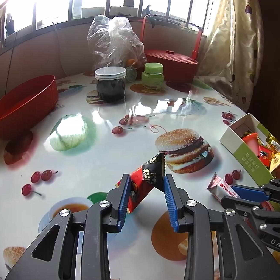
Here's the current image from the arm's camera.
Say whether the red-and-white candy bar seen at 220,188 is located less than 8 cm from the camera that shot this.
no
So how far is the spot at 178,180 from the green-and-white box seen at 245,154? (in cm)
13.1 cm
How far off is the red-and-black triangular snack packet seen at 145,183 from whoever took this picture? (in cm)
11.2 cm
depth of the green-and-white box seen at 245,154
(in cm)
17.0 cm
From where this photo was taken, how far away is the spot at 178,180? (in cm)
16.2 cm
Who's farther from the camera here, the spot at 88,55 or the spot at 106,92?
the spot at 88,55
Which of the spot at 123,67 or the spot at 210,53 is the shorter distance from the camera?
the spot at 123,67
